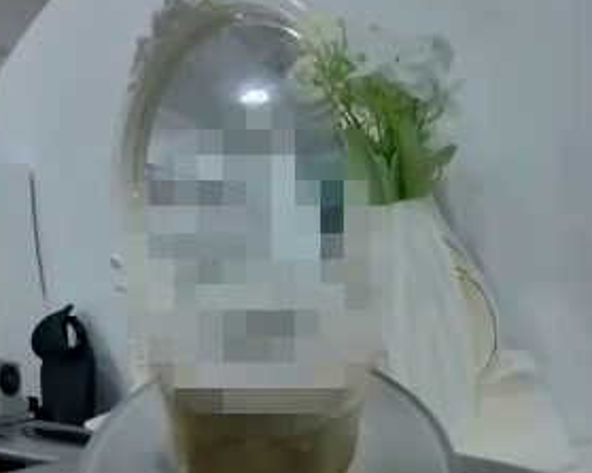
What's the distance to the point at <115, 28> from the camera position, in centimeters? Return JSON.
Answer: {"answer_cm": 81.5}
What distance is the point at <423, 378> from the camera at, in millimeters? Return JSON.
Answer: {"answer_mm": 226}
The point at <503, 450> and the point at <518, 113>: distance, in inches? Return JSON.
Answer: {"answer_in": 13.6}
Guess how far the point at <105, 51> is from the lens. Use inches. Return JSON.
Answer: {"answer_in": 33.2}
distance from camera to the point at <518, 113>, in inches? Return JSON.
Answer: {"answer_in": 12.7}
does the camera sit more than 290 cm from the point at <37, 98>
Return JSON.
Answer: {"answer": false}
